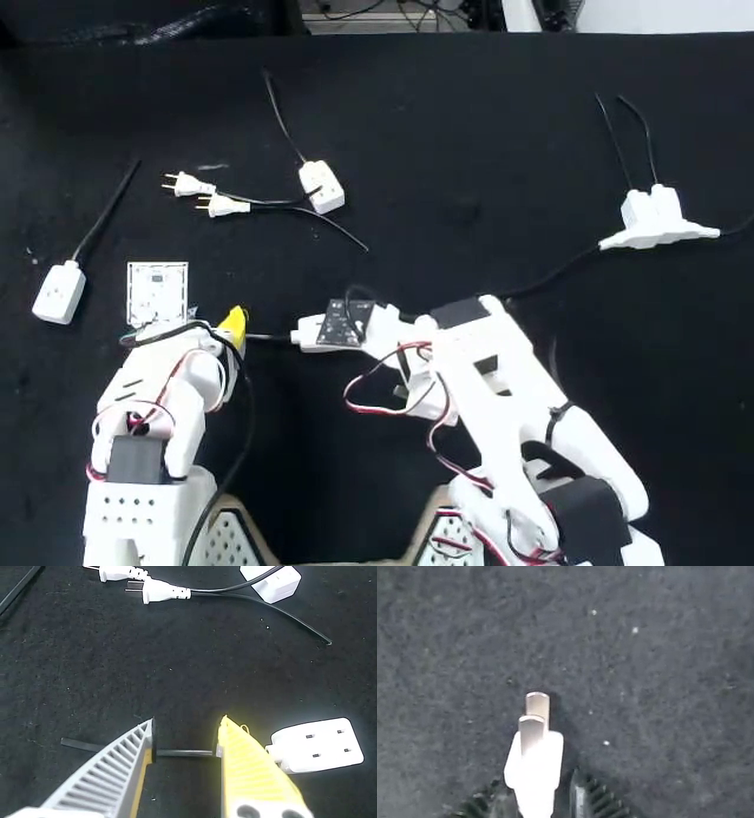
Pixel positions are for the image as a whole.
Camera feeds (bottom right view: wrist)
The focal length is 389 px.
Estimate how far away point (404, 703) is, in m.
0.118
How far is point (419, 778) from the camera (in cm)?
13.1
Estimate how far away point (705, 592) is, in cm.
9.8
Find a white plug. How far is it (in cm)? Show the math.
Location: (532, 764)
Edge pixels: (504, 769), (559, 775)
Apparent size = sqrt((559 - 504)^2 + (775 - 769)^2) = 55 px
Real size ≈ 1.7 cm
Distance = focal length * real size / apparent size = 389 * 1.7 / 55 = 12.0 cm
